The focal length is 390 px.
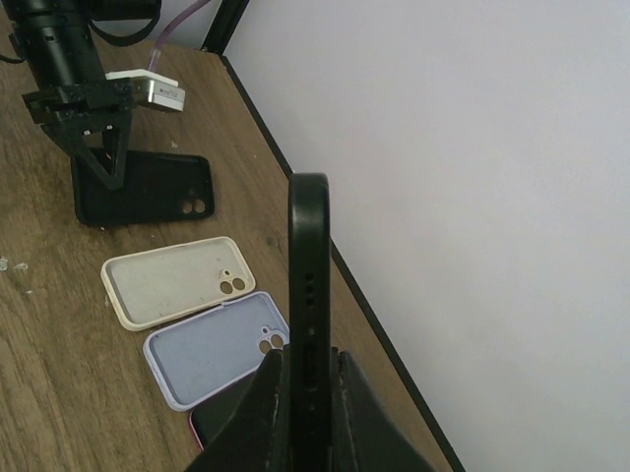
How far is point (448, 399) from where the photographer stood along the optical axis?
515 millimetres

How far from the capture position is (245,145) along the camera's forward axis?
23.15 inches

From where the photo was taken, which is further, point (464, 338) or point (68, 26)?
point (464, 338)

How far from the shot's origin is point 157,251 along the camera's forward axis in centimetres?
39.8

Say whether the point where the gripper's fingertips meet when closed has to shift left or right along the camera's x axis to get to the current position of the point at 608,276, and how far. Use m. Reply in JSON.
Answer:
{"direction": "right", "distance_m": 0.288}

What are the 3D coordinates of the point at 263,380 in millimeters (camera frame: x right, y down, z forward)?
(-10, 28, 74)

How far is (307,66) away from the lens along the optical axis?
59.1cm

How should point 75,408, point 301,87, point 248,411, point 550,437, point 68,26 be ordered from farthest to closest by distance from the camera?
point 301,87 → point 550,437 → point 68,26 → point 75,408 → point 248,411

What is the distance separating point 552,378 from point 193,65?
665mm

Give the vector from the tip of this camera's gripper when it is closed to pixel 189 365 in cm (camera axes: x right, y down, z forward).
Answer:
(-11.8, 8.7, 26.4)

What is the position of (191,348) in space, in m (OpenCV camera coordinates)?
(-0.117, 0.109, 0.369)

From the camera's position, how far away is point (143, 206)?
41.3 centimetres

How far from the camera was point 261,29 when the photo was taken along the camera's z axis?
2.127ft

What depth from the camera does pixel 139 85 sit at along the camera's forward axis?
381 mm

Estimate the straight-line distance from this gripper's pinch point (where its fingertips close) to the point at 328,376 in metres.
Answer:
0.020

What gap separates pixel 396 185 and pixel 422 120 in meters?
0.090

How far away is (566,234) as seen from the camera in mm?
391

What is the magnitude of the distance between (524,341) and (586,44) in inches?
12.24

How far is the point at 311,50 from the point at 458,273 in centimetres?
39.1

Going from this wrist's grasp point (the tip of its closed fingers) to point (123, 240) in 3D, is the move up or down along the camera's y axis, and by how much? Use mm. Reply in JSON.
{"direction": "up", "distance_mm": 30}

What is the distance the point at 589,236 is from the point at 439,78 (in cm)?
23.8

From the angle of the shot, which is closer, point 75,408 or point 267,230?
point 75,408

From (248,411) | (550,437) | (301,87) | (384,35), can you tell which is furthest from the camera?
(301,87)

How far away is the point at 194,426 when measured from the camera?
13.07 inches

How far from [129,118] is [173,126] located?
0.155 metres

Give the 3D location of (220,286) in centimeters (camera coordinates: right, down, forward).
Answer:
(-10.2, 5.6, 42.5)
